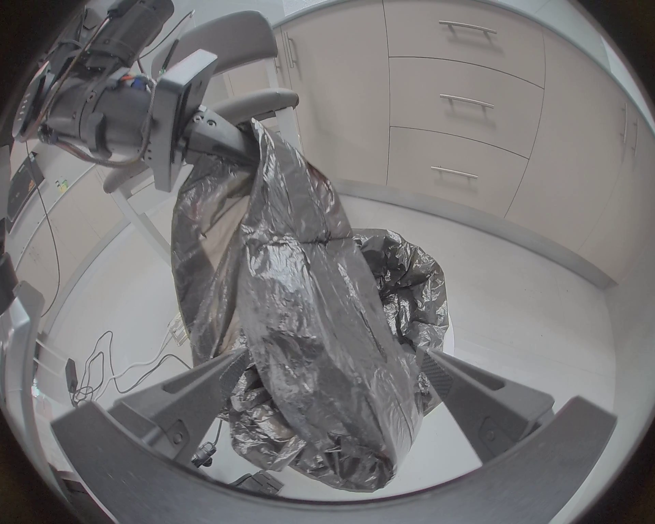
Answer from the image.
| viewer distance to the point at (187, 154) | 9.1 centimeters |
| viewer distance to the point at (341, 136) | 57.9 centimeters |
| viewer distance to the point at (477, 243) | 53.0 centimeters |
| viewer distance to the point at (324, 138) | 61.5 centimeters |
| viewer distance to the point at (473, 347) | 32.1 centimeters |
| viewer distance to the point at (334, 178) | 75.7 centimeters |
